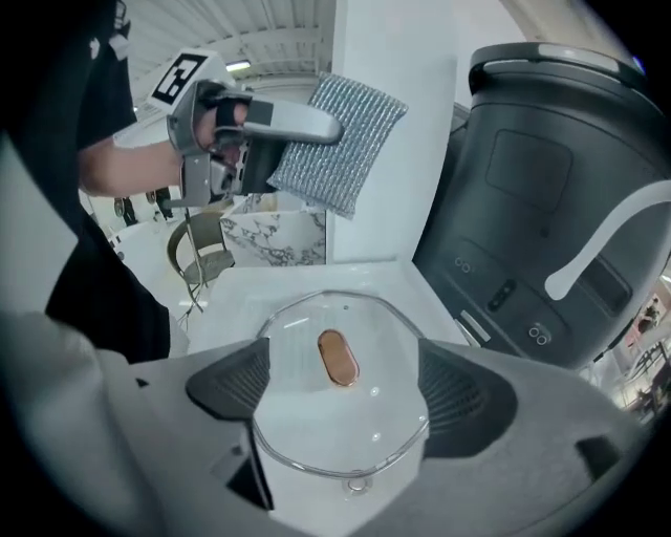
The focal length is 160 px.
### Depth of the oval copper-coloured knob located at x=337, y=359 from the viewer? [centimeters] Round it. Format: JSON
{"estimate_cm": 17}

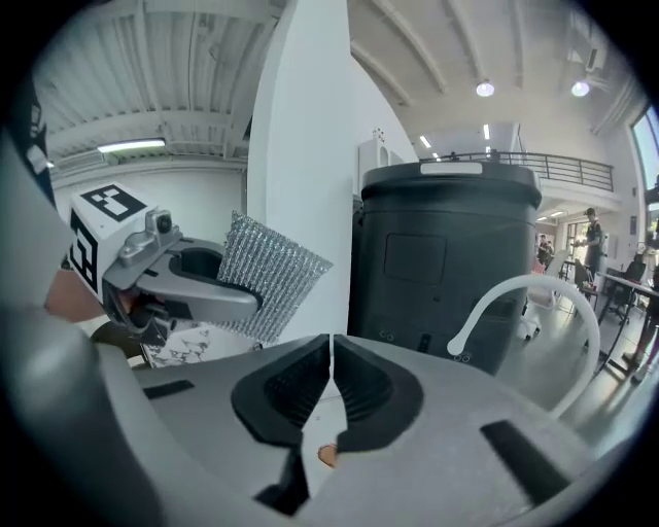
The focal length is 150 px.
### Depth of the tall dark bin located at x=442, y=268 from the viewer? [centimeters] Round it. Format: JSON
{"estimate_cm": 34}

